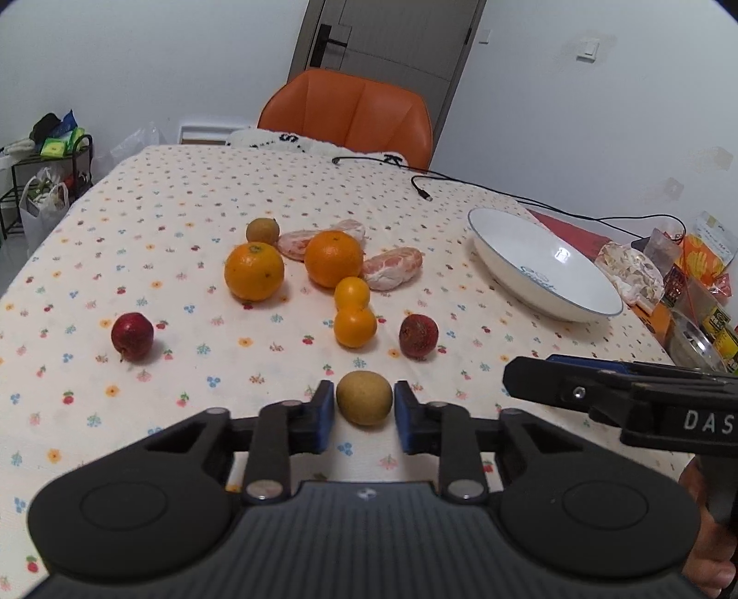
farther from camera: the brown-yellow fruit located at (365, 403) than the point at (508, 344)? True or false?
False.
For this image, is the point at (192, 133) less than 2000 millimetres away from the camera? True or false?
True.
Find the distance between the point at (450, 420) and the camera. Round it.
About 9 centimetres.
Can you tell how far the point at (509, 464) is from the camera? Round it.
About 8 centimetres.
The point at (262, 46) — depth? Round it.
About 120 centimetres.
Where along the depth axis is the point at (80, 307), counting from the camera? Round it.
About 16 centimetres.
